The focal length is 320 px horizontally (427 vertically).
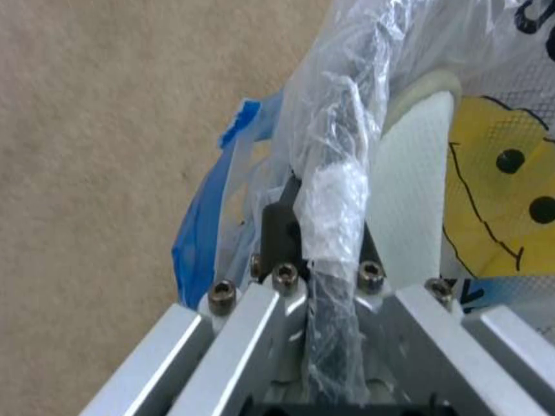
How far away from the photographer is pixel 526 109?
0.171 metres

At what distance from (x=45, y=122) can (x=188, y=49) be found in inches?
8.20

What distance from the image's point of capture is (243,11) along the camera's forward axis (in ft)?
1.807

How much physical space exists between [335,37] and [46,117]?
38.7 cm

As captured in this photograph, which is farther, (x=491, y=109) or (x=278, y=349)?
(x=491, y=109)

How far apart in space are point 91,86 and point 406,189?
0.403 m

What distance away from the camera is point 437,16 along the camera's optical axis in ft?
0.447

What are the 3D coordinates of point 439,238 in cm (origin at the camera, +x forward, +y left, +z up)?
(17.0, -8.9, -1.2)

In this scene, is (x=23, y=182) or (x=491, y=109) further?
(x=23, y=182)

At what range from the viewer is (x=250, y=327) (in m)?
0.080

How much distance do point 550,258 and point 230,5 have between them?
1.702 feet

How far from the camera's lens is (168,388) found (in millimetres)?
74

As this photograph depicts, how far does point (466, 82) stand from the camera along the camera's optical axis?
16.9 centimetres

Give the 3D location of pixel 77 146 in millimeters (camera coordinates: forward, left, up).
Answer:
(375, 240, 56)

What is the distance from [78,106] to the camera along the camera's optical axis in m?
0.387

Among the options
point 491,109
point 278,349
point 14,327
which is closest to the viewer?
point 278,349

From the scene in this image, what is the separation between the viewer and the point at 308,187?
10.8 cm
